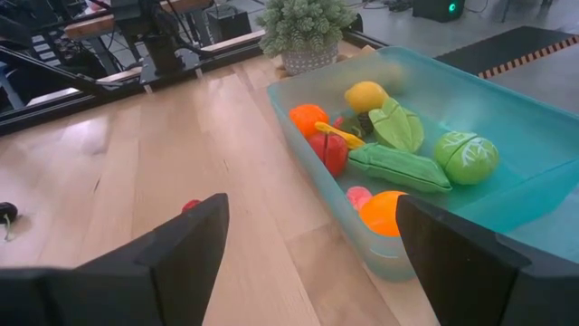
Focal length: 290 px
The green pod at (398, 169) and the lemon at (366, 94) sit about 12.8 cm from each other.
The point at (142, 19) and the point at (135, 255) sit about 58.8 cm from each other.
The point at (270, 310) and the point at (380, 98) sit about 26.5 cm from each other.
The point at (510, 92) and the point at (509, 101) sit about 0.9 cm from each other.
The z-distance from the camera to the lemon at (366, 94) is 36.1 cm.
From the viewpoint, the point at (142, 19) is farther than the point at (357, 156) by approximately 23.2 cm.
